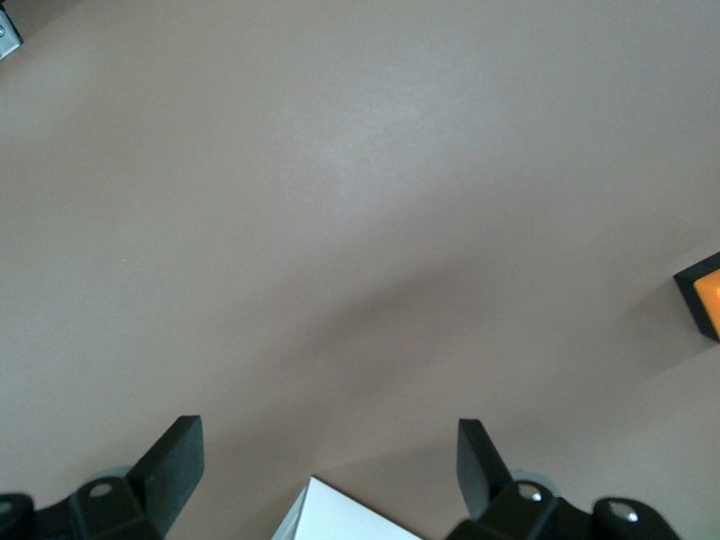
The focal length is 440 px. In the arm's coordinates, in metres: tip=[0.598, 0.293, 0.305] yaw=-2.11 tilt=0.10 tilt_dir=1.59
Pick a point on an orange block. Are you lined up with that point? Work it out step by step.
Orange block: at (704, 295)
Spot straight below the gripper: (373, 279)
Offset right in the image ≈ 0.319 m
Offset up in the image ≈ -0.009 m
Image right, in the arm's axes = (cos(yaw), sin(yaw)) = (cos(-2.11), sin(-2.11)) = (-0.513, -0.858)
Image up, in the arm's axes = (-sin(yaw), cos(yaw)) = (0.858, -0.513)
Move = offset right * image right + offset up * image up = 0.319 * (-0.513, -0.858) + (-0.009) * (0.858, -0.513) = (-0.171, -0.269) m
Target = tip + move = (0.598, 0.293) + (-0.171, -0.269) = (0.427, 0.024) m
Length of the move = sqrt((-0.171)^2 + (-0.269)^2) = 0.319 m
Lined up (within 0.02 m)? 0.319 >= 0.02, so no
